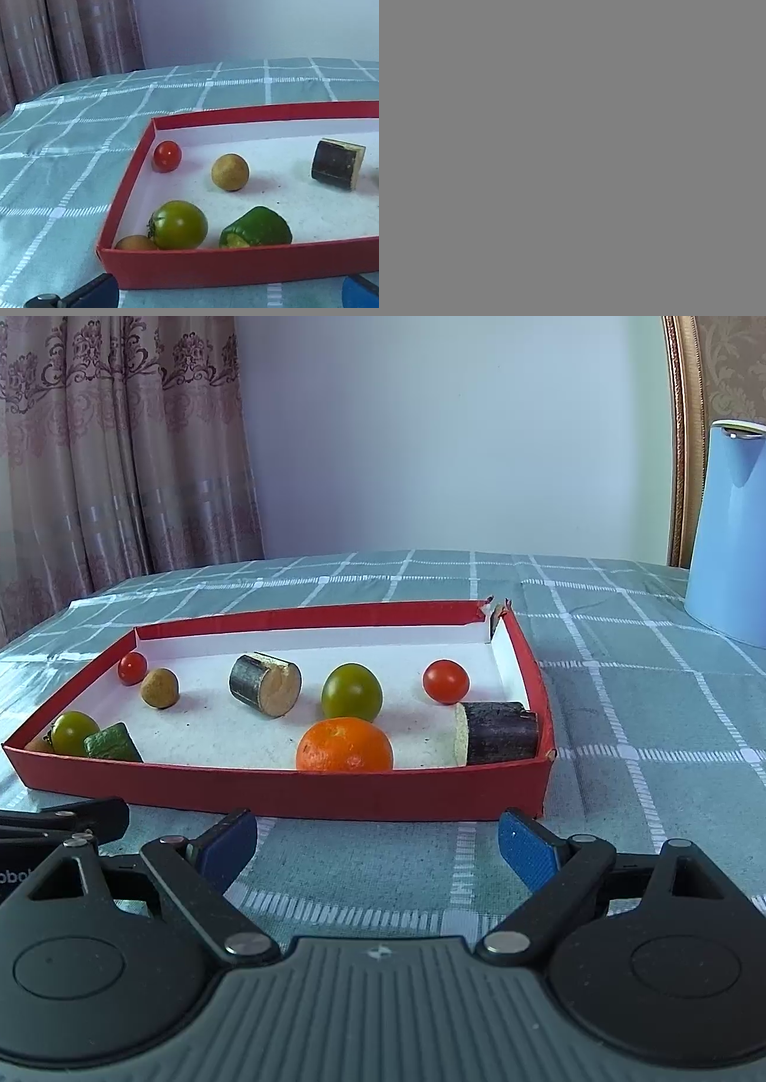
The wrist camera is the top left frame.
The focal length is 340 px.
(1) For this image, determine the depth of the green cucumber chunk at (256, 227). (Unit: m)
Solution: 0.183 m.
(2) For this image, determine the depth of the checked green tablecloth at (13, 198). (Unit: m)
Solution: 0.322 m.
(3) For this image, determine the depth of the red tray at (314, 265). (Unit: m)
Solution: 0.169 m.
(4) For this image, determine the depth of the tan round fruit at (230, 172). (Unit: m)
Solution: 0.257 m.
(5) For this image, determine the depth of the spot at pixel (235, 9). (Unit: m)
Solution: 1.186 m.
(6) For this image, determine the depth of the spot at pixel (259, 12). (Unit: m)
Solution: 1.154 m.
